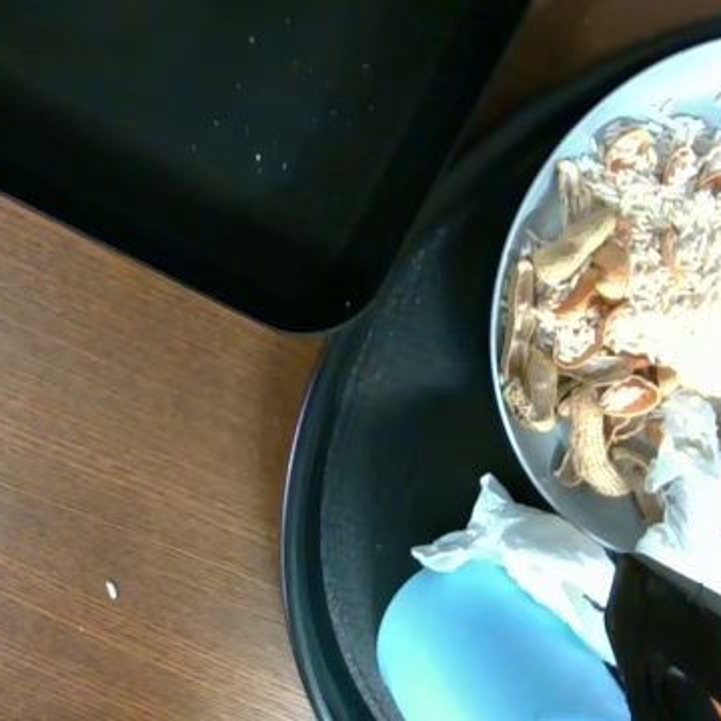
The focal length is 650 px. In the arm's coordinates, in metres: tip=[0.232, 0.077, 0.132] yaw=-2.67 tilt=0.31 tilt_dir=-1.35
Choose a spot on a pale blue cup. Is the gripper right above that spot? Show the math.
Pale blue cup: at (487, 651)
Spot straight below the gripper: (262, 393)
Offset right in the picture ≈ 0.070 m
Offset up in the picture ≈ -0.074 m
Picture right, in the arm's axes = (cos(yaw), sin(yaw)) = (cos(-2.67), sin(-2.67)) = (-0.891, -0.454)
Picture up, in the arm's axes = (-sin(yaw), cos(yaw)) = (0.454, -0.891)
Move = offset right × picture right + offset up × picture up = 0.070 × (-0.891, -0.454) + (-0.074) × (0.454, -0.891) = (-0.096, 0.034) m
New position = tip + move = (0.232, 0.077) + (-0.096, 0.034) = (0.136, 0.111) m
Distance to move = √((-0.096)² + 0.034²) = 0.102 m
Lined up (within 0.02 m)? 0.102 ≥ 0.02, so no
